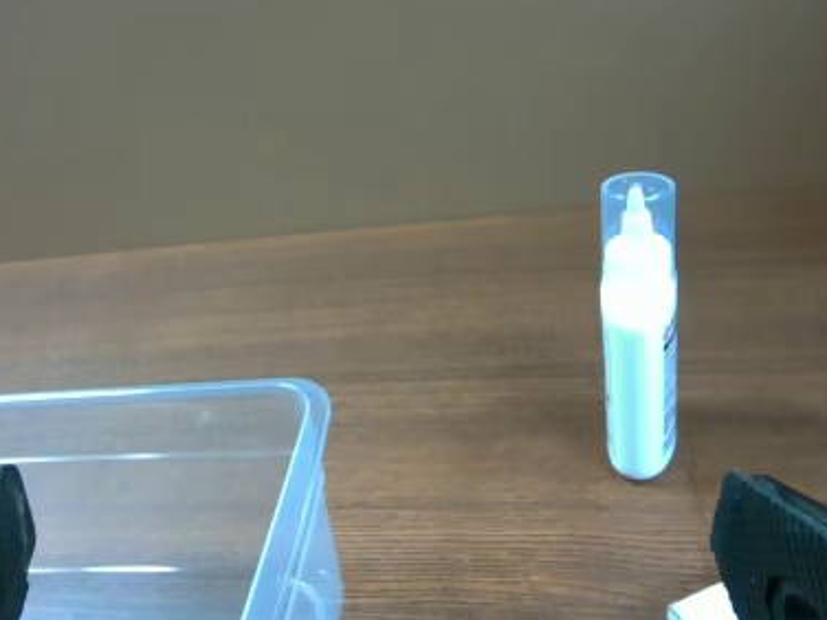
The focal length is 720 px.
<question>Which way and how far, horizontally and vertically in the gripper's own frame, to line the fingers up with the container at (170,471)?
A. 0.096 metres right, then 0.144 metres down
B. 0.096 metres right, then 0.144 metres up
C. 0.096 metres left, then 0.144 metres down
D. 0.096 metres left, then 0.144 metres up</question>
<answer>C</answer>
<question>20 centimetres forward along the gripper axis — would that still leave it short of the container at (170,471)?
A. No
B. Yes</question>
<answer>A</answer>
